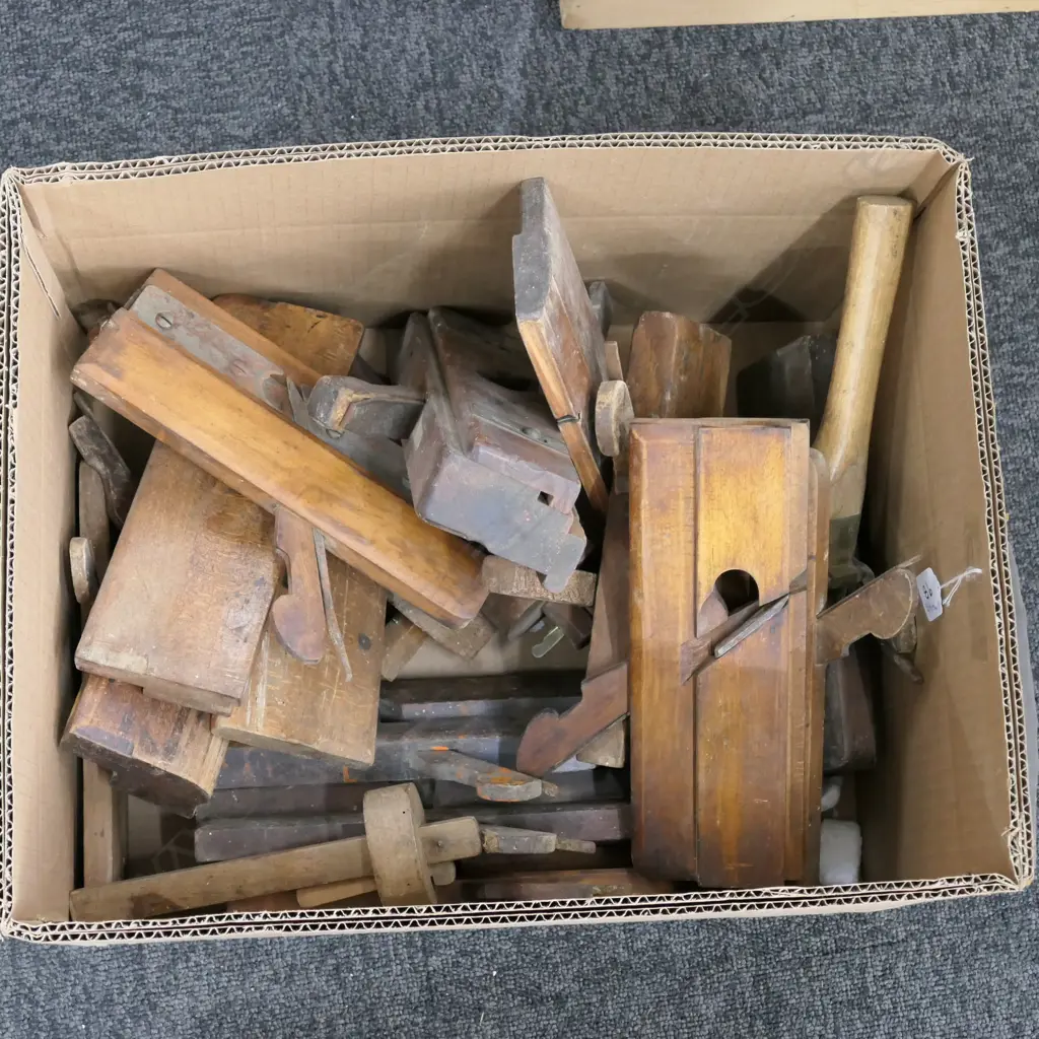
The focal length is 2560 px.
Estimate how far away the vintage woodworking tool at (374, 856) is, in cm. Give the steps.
Edges: (73, 892), (432, 874)
Actual size across the line of sight ≈ 19.2 cm
Apparent size = √((432 - 73)² + (892 - 874)²) = 359 px
Depth = focal length · actual size / apparent size = 2560 · 19.2 / 359 = 136.9 cm
